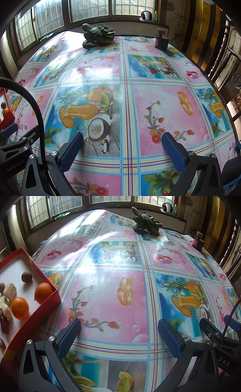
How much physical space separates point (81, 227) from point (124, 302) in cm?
32.1

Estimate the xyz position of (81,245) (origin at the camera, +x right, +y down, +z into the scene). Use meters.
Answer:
(-0.114, -0.148, 0.236)

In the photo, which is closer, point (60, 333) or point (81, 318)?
point (60, 333)

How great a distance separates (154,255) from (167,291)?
110mm

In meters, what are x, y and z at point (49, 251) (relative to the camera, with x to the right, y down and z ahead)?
(-0.215, -0.132, 0.200)

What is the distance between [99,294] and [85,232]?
0.850ft

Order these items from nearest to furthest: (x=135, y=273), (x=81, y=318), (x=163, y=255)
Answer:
(x=81, y=318), (x=135, y=273), (x=163, y=255)

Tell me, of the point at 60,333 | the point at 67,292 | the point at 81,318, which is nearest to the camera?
the point at 60,333

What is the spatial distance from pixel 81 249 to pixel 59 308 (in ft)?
0.597

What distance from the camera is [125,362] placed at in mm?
85

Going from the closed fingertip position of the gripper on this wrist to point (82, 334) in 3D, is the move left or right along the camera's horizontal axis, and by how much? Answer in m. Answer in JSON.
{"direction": "left", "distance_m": 0.046}

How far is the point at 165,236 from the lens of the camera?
0.311 m

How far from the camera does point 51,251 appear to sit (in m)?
0.202

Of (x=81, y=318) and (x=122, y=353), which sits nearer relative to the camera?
(x=122, y=353)

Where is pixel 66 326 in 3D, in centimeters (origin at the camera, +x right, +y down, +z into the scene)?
(-7.4, 4.4, 10.8)

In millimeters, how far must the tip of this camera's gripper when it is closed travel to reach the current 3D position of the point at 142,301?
41

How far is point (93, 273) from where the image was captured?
0.167 metres

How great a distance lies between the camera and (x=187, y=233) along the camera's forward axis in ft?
2.907

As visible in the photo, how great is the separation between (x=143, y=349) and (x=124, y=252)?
205 millimetres

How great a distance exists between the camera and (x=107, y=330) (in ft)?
0.354

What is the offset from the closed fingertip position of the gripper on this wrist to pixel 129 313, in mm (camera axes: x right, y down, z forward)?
(13, -10, -9)

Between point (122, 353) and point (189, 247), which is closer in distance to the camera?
point (122, 353)

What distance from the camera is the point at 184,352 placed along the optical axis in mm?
47

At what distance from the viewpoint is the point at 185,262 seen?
0.198 m

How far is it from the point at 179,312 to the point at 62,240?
362 millimetres

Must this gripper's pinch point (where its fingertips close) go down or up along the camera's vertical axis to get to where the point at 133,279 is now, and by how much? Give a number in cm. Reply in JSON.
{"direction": "up", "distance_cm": 6.0}

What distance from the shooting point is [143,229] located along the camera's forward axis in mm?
301
